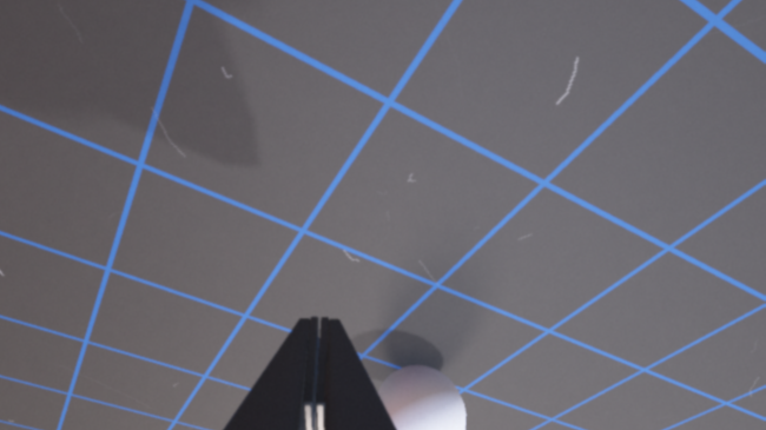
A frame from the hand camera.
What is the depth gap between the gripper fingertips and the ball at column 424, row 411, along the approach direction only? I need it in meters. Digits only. 0.018
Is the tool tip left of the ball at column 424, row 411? yep
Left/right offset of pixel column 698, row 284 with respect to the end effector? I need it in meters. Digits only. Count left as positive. -0.140
